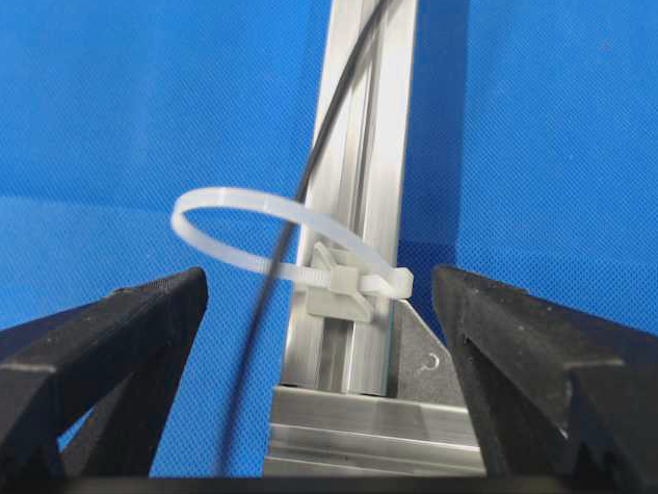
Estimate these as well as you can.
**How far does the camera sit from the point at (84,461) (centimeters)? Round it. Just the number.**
10

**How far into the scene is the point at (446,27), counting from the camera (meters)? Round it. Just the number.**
0.27

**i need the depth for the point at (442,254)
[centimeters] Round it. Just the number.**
23

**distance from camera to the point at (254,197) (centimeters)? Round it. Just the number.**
15

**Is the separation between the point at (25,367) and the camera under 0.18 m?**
yes

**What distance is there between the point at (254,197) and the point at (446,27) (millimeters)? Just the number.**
153

